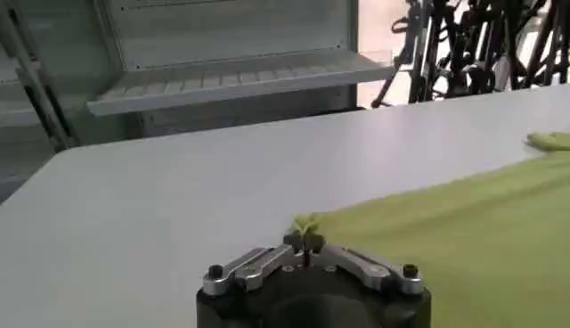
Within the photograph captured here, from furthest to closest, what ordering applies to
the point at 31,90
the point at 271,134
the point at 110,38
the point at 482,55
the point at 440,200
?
the point at 482,55 → the point at 110,38 → the point at 31,90 → the point at 271,134 → the point at 440,200

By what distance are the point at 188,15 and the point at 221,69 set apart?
248 mm

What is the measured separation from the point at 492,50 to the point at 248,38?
0.94 m

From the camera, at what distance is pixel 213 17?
1.07 meters

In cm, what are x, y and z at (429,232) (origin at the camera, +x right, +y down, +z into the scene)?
(11.0, 4.9, 22.3)

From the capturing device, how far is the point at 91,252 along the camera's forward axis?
0.744 feet

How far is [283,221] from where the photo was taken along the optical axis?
24.5 centimetres

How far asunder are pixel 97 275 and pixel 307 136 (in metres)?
0.27

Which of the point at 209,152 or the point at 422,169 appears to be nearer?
the point at 422,169

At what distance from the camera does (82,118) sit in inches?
30.92

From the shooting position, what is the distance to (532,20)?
50.99 inches

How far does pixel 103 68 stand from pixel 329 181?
1.00 meters

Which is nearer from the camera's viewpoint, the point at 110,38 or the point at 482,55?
the point at 110,38

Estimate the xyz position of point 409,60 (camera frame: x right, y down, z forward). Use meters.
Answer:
(0.496, -0.433, 1.178)

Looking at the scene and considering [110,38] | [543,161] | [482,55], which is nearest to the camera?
[543,161]

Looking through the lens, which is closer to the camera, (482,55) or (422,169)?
(422,169)

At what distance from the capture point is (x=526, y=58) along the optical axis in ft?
4.42

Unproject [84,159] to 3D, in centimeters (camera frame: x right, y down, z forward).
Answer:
(-25.5, -1.1, 36.9)

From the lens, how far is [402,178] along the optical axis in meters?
0.29

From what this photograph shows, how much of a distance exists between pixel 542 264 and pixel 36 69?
90.6 centimetres

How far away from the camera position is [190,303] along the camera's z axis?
18.4 cm

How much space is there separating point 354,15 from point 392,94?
38.8 cm

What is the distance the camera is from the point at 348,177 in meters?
0.30
